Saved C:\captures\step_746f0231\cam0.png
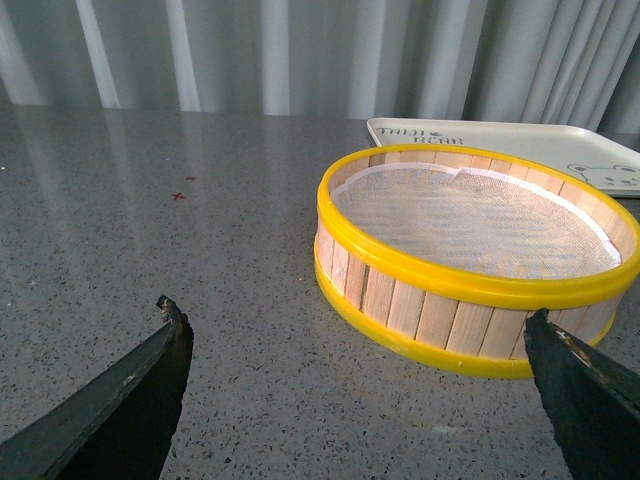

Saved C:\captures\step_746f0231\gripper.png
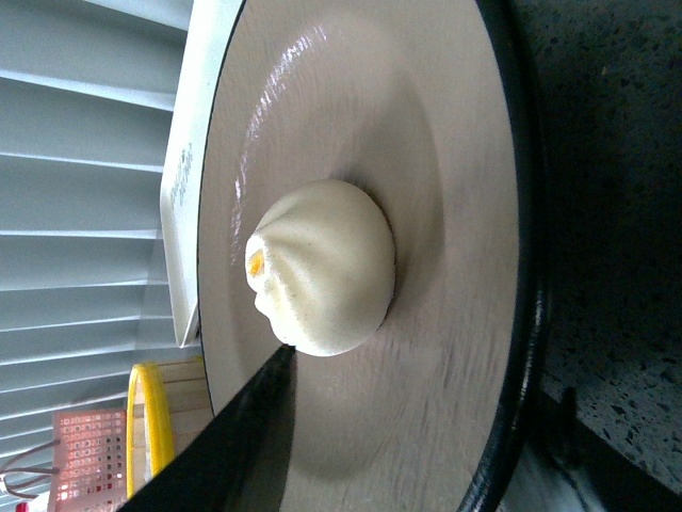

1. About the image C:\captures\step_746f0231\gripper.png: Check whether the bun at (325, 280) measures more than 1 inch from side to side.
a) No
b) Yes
b
